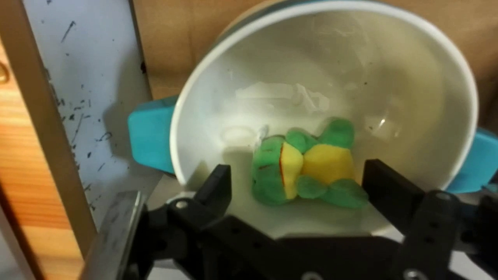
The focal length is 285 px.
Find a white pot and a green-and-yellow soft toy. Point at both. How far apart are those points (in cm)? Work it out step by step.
White pot: pixel (350, 57), depth ≈ 14.9 cm
Green-and-yellow soft toy: pixel (311, 165), depth ≈ 16.1 cm
Difference in the image plane ≈ 6.0 cm
Depth difference = 16.1 - 14.9 = 1.2 cm
Total distance = sqrt(difference in the image plane^2 + depth difference^2) = sqrt(6.0^2 + 1.2^2) = 6.1 cm
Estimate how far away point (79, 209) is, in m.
0.123
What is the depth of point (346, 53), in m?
0.148
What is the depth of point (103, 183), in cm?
13.9
